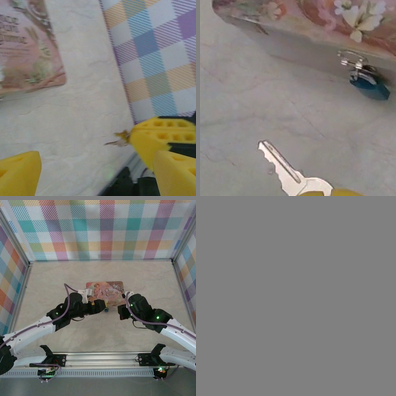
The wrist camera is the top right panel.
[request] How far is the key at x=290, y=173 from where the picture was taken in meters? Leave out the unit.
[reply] 0.320
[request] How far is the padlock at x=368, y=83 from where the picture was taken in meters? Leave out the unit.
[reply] 0.275
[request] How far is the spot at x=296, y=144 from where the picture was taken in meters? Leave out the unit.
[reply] 0.325
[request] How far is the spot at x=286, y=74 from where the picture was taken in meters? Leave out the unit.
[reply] 0.348
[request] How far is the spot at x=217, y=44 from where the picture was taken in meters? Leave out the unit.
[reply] 0.389
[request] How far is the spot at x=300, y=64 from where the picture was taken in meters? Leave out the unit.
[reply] 0.341
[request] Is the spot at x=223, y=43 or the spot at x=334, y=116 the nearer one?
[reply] spot at x=334, y=116
